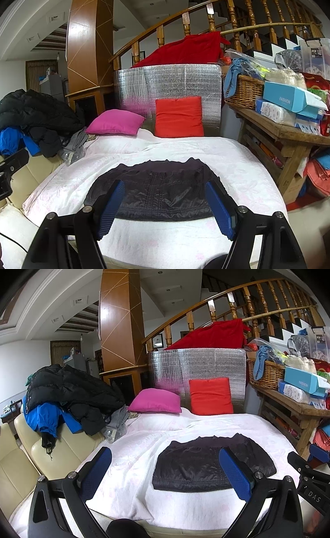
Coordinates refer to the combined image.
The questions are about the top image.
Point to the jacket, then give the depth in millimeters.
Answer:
(160, 187), 453 millimeters

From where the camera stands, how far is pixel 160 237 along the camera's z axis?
0.329 metres

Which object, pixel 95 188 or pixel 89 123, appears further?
pixel 89 123

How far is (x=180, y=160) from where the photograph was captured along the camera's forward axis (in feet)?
2.367

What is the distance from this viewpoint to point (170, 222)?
0.373m

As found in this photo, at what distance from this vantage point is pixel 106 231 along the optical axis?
6.6 cm

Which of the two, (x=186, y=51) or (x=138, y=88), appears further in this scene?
(x=138, y=88)

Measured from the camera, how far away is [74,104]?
1089 mm

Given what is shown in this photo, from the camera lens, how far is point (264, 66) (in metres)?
0.609

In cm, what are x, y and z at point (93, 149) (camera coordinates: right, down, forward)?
(-51.2, 9.7, 88.7)

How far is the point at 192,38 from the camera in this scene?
39.44 inches

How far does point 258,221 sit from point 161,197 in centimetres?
38.5

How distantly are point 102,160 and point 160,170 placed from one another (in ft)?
1.309

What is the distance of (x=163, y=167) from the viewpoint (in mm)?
606

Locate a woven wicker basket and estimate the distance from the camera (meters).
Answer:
(243, 91), 0.736 meters

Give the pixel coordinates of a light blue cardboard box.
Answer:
(288, 99)

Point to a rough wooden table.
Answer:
[291,133]

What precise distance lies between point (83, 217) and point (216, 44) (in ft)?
4.377

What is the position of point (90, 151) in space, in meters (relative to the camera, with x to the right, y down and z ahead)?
(-0.533, 0.114, 0.883)

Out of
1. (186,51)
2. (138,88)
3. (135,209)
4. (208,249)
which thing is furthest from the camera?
(138,88)

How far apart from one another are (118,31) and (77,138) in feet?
12.886
